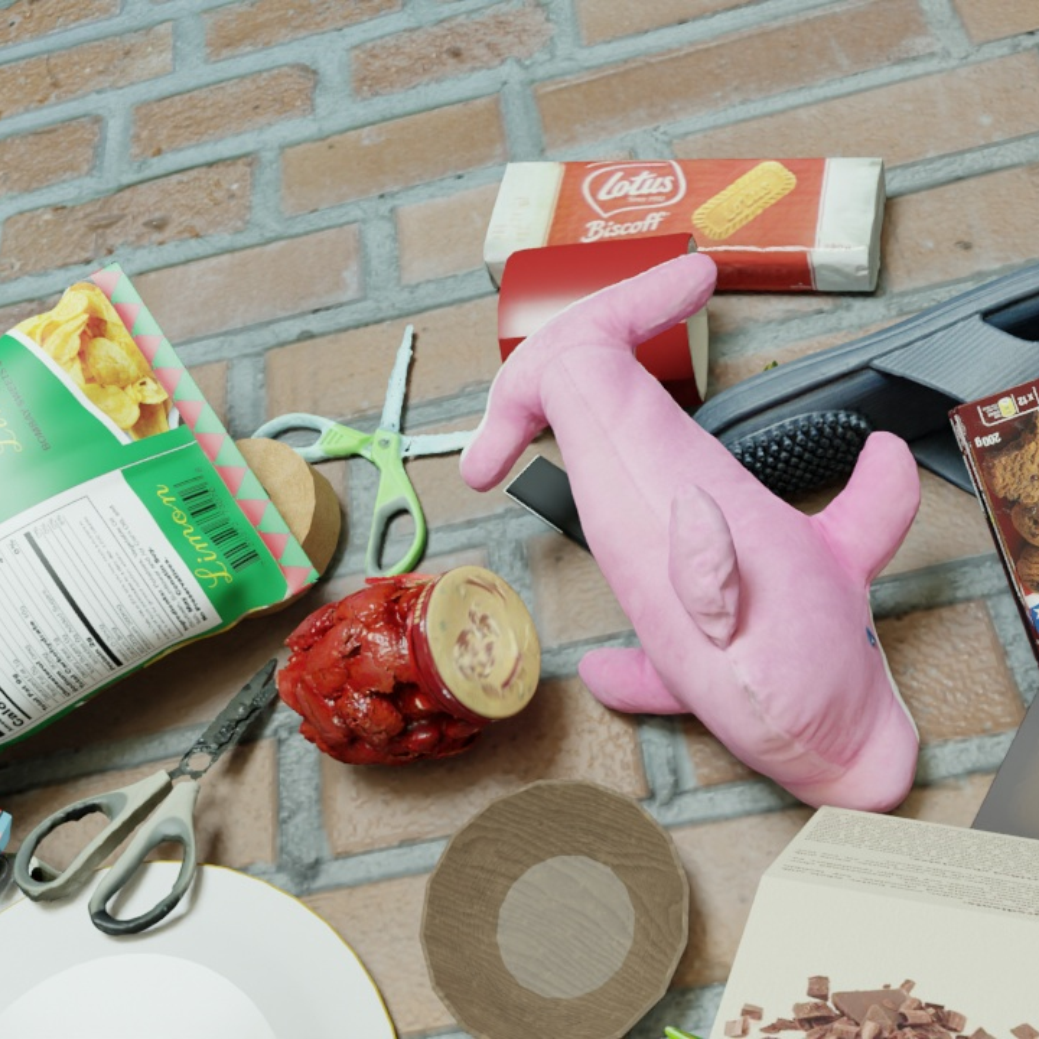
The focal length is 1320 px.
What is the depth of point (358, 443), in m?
0.720
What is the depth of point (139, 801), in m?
0.618
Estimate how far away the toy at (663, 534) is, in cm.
56.2
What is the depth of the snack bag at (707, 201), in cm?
75.1
